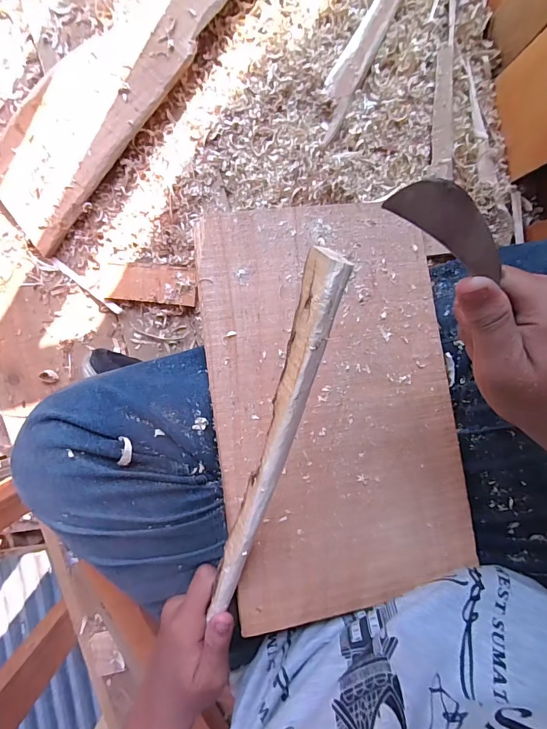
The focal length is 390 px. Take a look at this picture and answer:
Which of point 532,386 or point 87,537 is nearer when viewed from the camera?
point 532,386

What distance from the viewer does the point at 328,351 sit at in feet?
1.057

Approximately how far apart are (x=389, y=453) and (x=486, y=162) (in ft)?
1.195

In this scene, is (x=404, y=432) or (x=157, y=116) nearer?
(x=404, y=432)

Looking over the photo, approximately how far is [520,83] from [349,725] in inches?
22.46

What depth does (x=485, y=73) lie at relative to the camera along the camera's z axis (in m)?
0.450

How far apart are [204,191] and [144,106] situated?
0.357ft

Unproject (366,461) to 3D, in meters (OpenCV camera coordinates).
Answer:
(0.075, 0.078, 0.320)

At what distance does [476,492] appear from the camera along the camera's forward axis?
0.348 meters

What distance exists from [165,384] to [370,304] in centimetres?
18.4

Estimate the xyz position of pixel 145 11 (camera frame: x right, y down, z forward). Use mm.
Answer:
(-150, -415, 464)

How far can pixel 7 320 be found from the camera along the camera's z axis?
20.29 inches

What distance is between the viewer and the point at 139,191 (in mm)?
490

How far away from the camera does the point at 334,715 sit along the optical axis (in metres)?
0.222

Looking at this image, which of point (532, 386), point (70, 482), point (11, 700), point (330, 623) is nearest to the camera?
point (532, 386)

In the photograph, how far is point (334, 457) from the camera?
12.43 inches

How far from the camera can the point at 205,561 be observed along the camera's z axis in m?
0.318

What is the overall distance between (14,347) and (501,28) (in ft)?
2.261

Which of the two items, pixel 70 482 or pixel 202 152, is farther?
pixel 202 152

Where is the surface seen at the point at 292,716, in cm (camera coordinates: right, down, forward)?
(1.2, 22.6, 25.4)

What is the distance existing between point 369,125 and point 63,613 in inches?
30.01

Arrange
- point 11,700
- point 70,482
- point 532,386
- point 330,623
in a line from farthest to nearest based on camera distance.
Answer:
point 11,700 > point 330,623 > point 70,482 > point 532,386

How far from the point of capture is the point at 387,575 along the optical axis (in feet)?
1.030
